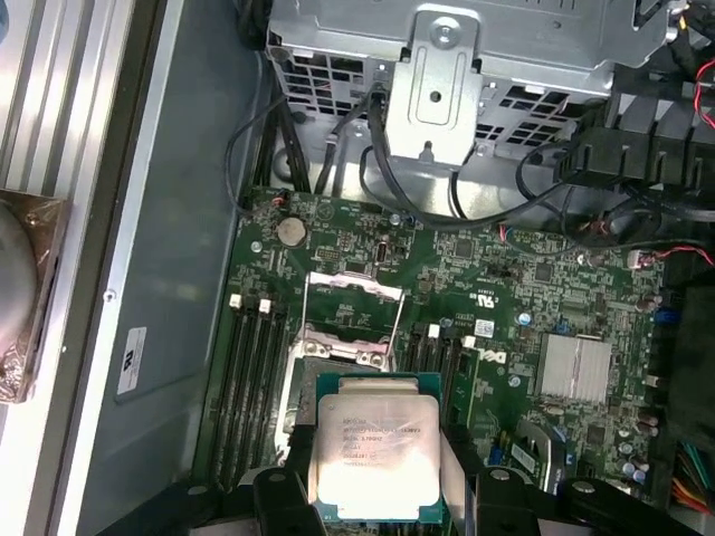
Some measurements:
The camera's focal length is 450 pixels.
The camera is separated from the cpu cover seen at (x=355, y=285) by 31.4 cm.
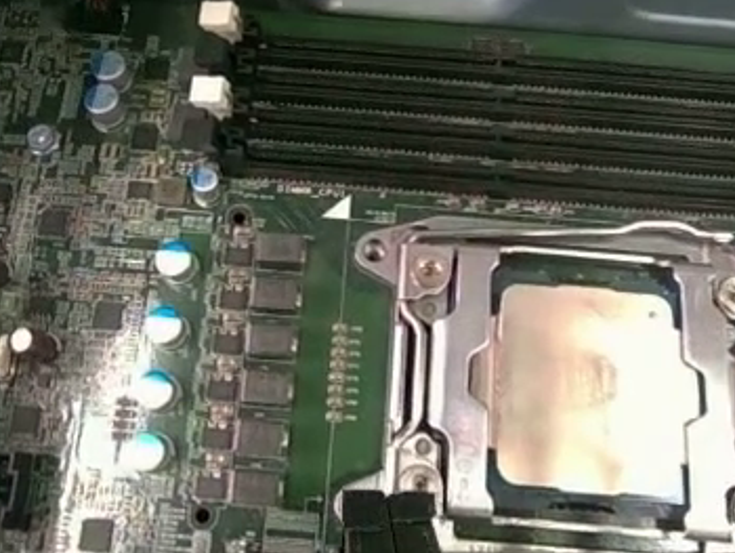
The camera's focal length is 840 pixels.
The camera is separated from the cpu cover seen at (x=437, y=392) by 18.1 cm.
